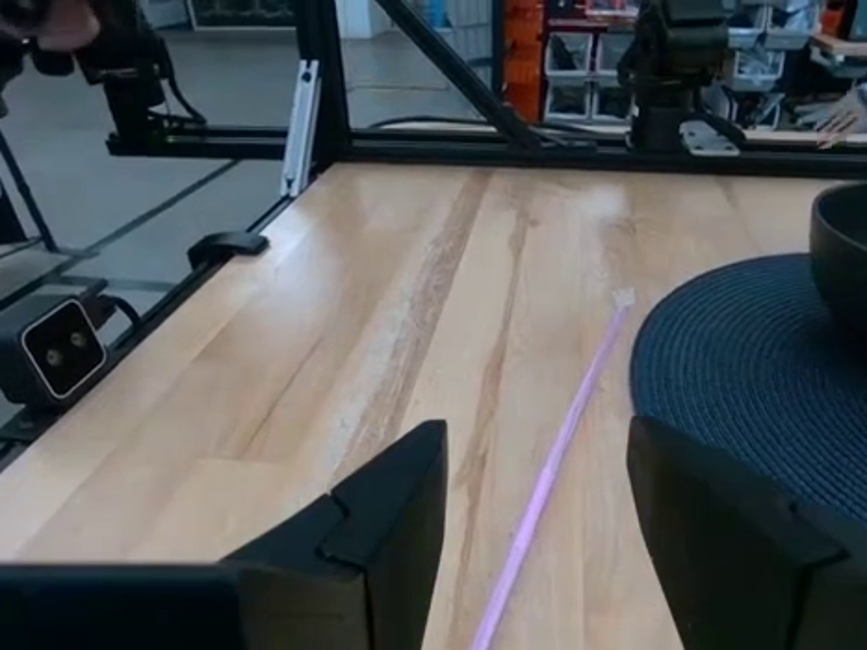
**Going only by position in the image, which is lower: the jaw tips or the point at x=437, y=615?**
the point at x=437, y=615

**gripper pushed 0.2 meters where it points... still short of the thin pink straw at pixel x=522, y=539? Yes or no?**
no

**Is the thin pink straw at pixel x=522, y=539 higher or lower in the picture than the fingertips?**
lower

